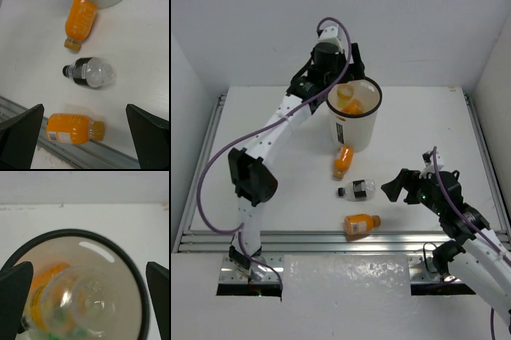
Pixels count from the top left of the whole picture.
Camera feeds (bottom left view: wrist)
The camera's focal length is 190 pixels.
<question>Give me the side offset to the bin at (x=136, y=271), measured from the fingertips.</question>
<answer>right: 63 mm</answer>
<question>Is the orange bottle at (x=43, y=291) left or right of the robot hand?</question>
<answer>left</answer>
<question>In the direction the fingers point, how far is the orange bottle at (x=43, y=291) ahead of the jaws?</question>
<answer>38 mm</answer>
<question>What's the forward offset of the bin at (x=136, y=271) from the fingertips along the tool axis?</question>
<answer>60 mm</answer>
